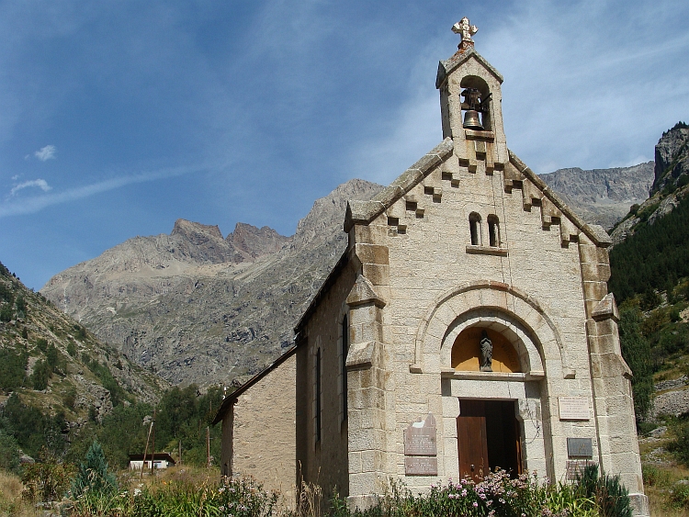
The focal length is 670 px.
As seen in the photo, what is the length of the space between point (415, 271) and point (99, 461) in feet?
26.1

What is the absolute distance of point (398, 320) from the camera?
47.2 ft

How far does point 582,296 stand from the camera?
51.8ft

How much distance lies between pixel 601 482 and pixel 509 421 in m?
2.54

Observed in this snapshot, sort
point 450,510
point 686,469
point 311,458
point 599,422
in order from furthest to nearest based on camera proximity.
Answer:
point 686,469 → point 311,458 → point 599,422 → point 450,510

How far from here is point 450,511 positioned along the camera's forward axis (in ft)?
40.0

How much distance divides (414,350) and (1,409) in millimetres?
76085

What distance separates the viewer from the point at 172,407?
6700 centimetres

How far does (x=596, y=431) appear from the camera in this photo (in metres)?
14.6

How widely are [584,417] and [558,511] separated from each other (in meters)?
3.11

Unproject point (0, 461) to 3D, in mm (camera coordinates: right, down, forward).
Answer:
(-16896, 9971, 32906)

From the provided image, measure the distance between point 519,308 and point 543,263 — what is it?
139cm

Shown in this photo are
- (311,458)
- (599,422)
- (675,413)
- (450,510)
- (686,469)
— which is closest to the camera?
(450,510)

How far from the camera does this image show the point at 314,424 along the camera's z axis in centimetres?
1873

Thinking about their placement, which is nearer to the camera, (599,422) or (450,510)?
(450,510)

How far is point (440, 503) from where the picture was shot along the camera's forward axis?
1242 cm

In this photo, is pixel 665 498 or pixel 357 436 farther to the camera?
pixel 665 498

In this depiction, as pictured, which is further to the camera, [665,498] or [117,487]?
[665,498]

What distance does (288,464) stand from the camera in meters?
19.7

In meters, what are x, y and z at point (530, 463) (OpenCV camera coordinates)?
(3.99, 4.40, 14.38)

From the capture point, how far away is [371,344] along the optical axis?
1366 centimetres

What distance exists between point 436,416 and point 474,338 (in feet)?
8.11

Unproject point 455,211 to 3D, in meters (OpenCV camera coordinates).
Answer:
(2.60, -1.10, 15.72)
